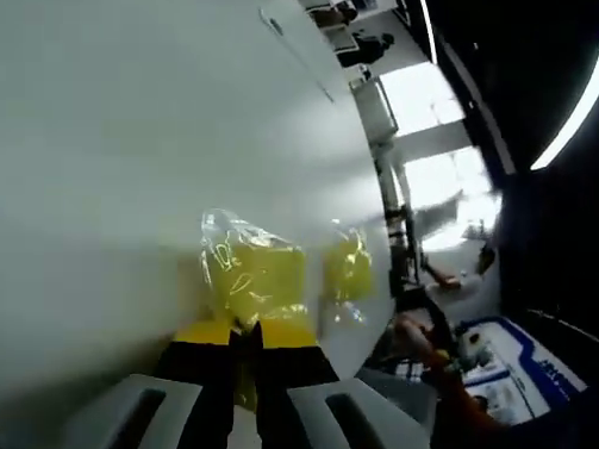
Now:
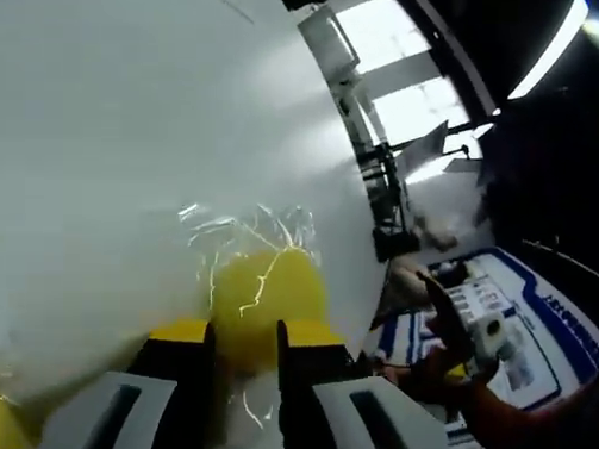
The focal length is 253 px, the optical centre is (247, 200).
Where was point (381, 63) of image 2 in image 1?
[417, 128]
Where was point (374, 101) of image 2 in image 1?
[405, 165]
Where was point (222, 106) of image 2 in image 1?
[328, 167]
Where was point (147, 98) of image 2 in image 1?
[309, 159]
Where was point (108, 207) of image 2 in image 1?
[306, 204]
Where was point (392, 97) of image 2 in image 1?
[423, 162]
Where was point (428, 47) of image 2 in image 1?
[462, 115]
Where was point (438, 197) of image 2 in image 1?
[451, 260]
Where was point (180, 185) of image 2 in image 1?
[320, 203]
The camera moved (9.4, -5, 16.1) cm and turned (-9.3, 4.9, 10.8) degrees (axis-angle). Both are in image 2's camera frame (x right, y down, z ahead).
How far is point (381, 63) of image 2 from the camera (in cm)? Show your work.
In image 1: (417, 128)
Lens distortion: too large to triangulate
Estimated depth ≈ 337.8 cm
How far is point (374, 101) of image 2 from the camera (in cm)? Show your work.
In image 1: (405, 165)
Lens distortion: too large to triangulate
Estimated depth ≈ 354.0 cm
